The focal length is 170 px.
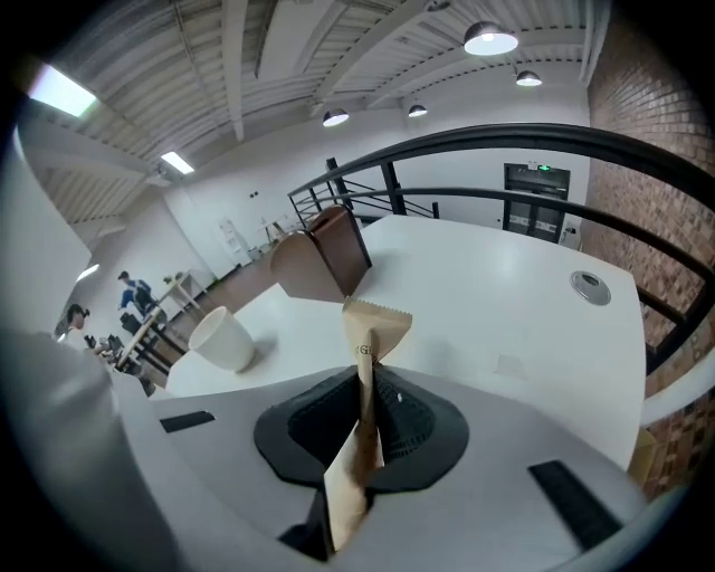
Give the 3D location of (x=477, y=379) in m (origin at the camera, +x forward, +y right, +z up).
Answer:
(0.122, 0.097, -0.083)

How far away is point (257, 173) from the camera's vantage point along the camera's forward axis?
3142 millimetres

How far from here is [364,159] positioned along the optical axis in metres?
0.839

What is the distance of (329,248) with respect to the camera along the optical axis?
0.218 meters

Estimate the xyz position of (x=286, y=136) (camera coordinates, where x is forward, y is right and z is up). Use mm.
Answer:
(3065, -1940, 3596)

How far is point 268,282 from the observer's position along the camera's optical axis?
97.09 inches

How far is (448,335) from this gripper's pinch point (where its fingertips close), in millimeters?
111

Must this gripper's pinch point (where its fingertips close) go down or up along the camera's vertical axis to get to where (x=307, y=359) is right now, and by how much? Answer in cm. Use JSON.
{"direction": "down", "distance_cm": 3.9}

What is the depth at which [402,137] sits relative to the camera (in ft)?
15.010

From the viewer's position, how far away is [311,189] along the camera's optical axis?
1.796 meters

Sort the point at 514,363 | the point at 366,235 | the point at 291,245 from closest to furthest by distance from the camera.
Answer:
the point at 514,363 < the point at 291,245 < the point at 366,235

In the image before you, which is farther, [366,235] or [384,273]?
[366,235]

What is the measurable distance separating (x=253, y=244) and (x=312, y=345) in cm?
464.2

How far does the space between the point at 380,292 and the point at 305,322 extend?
12.5 centimetres

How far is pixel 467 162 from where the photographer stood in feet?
12.164

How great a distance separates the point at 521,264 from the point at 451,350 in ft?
0.602

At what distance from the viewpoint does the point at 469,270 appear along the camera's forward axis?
0.751 feet

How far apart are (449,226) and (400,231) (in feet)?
0.385

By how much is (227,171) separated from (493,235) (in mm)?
4870

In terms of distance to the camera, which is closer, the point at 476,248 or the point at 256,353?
the point at 256,353

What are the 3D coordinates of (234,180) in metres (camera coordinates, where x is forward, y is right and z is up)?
(2.906, -3.043, 2.412)

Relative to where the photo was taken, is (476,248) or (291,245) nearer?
(291,245)

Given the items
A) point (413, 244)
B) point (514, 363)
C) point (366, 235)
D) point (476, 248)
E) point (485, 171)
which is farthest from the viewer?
point (485, 171)

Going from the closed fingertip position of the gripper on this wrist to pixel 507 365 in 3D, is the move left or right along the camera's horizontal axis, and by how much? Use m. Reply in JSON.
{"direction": "right", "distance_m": 0.135}

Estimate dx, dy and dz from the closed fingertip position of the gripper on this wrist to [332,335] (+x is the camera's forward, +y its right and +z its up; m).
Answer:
(0.108, -0.038, -0.013)

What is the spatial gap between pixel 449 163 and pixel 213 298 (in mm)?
6937

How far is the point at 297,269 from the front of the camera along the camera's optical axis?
0.812ft
